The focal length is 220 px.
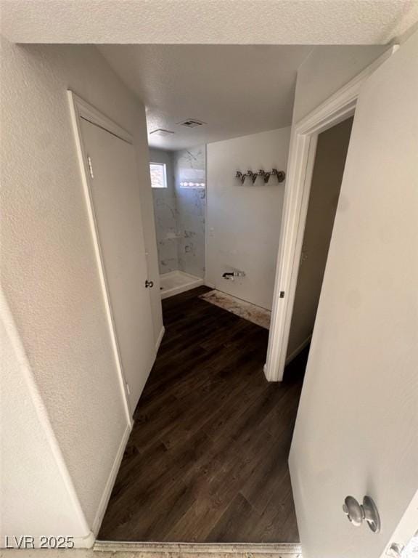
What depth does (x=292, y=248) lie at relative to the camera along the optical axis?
5.38 ft

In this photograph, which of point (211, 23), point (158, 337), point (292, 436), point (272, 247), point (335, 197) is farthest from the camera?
point (272, 247)

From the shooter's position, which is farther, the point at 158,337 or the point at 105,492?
the point at 158,337

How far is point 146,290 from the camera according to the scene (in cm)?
202

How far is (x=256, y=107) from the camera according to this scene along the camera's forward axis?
1.97 meters

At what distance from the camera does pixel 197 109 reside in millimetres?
1997

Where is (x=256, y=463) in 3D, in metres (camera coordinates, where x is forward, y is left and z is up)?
(1.43, -0.31, -1.21)

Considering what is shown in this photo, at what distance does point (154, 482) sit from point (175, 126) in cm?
321

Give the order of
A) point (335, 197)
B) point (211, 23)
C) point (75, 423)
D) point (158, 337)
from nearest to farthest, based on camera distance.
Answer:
point (211, 23) < point (75, 423) < point (335, 197) < point (158, 337)

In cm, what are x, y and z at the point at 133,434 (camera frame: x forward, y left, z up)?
(159, 55, -114)

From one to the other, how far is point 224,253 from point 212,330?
1.42 meters

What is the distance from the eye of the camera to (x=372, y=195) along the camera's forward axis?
642 mm

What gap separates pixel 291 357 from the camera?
232 cm

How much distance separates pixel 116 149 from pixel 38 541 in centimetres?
215

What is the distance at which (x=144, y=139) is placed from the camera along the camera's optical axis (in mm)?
1958

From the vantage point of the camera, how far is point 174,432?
5.27 ft

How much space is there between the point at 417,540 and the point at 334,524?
42cm

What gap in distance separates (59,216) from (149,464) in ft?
5.14

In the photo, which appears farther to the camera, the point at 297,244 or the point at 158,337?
the point at 158,337

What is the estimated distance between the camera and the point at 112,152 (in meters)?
1.35

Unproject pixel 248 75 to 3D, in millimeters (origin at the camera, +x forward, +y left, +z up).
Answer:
(1438, -261, 1340)

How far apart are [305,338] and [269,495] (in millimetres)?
1530

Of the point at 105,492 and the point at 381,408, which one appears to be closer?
the point at 381,408
